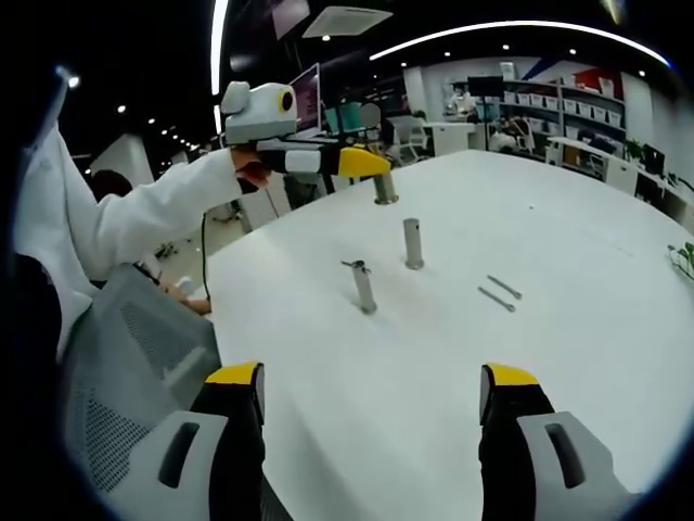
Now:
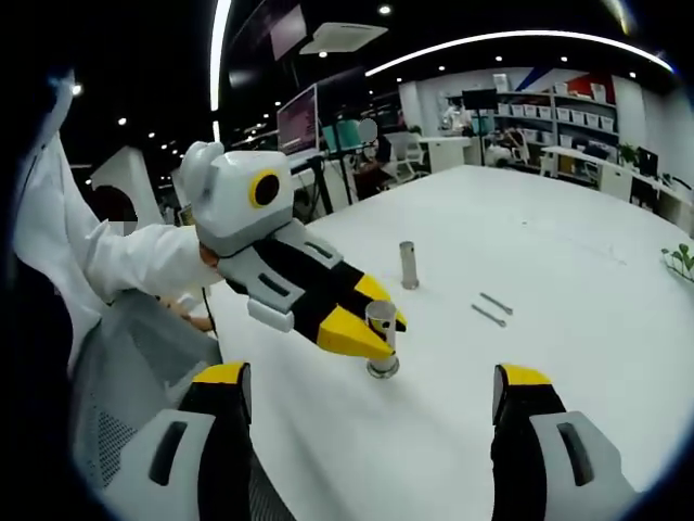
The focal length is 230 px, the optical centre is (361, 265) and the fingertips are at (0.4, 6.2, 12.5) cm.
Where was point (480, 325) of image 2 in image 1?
[487, 309]
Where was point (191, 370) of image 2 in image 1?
[187, 356]
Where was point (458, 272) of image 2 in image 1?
[464, 254]
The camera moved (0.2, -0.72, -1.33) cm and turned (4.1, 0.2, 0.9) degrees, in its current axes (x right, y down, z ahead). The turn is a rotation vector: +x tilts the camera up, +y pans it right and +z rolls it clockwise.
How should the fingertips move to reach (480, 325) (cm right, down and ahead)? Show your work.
Same point in image 1: (487, 309)
Lens distortion: too large to triangulate
Depth ~ 23.1 cm
Right of the camera ~ 13.5 cm
Down from the camera ~ 6.9 cm
From the fingertips = (right, down, depth) - fingertips = (13.5, 6.9, 23.1) - (0.4, 6.2, 12.5) = (13.1, 0.7, 10.6) cm
Between the fingers? no
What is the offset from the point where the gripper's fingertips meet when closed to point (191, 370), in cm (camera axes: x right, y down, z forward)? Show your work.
Same point in image 1: (187, 356)
Lens distortion: too large to triangulate
Depth ~ 22.2 cm
Right of the camera ~ -22.9 cm
Down from the camera ~ 14.2 cm
From the fingertips = (right, down, depth) - fingertips = (-22.9, 14.2, 22.2) - (0.4, 6.2, 12.5) = (-23.3, 8.0, 9.7) cm
Between the fingers? no
